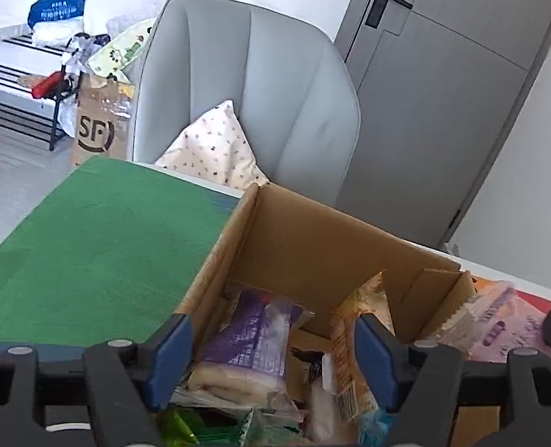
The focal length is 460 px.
Tell me how much more distant the black shoe rack @ 4,81 is than the grey armchair @ 255,87.
A) 1.6 metres
B) 2.7 metres
C) 0.9 metres
D) 0.5 metres
-> C) 0.9 metres
Quick one: depth of the dotted cushion @ 213,148?
A) 1.2 metres
B) 0.8 metres
-> B) 0.8 metres
Which is the more distant of the point at 74,182 and the grey door @ 469,8?
A) the grey door @ 469,8
B) the point at 74,182
-> A) the grey door @ 469,8
how far is the dotted cushion @ 213,148 from the point at 32,43 in real life
A) 3.2 metres
B) 2.1 metres
C) 1.4 metres
D) 0.9 metres
-> C) 1.4 metres
